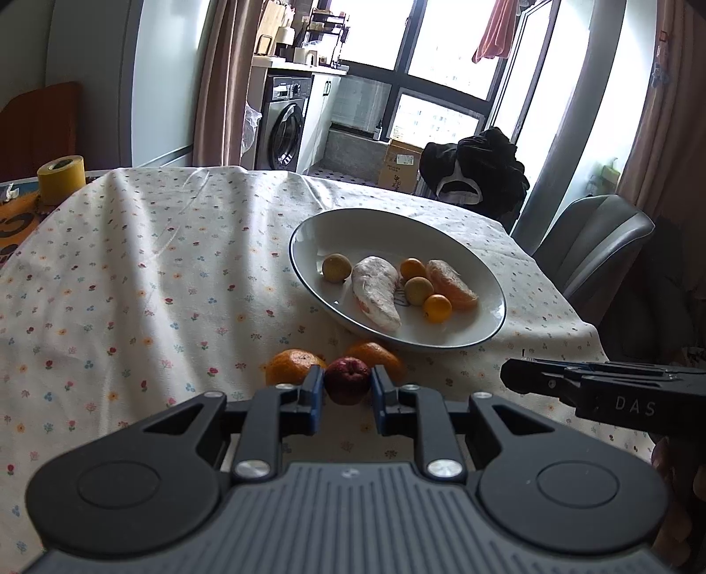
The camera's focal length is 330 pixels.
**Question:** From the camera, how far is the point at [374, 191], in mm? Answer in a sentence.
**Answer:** From the lens, the point at [374, 191] is about 535 millimeters away.

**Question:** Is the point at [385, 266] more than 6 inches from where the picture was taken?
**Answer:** yes

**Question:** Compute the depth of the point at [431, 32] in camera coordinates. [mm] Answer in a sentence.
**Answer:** The range from the camera to the point at [431, 32] is 1982 millimeters.

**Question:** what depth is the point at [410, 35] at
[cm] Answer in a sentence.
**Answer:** The point at [410, 35] sits 203.7 centimeters from the camera.

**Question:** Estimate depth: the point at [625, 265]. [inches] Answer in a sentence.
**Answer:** The point at [625, 265] appears at a camera distance of 38.2 inches.

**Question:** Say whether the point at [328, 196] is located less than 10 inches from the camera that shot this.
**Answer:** no

